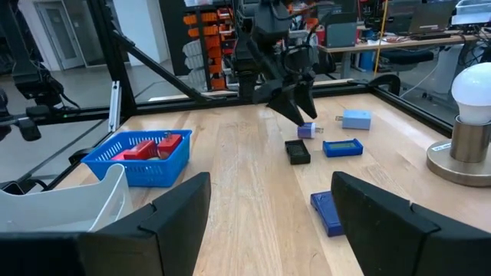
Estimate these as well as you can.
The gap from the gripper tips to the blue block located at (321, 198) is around 9.0in.
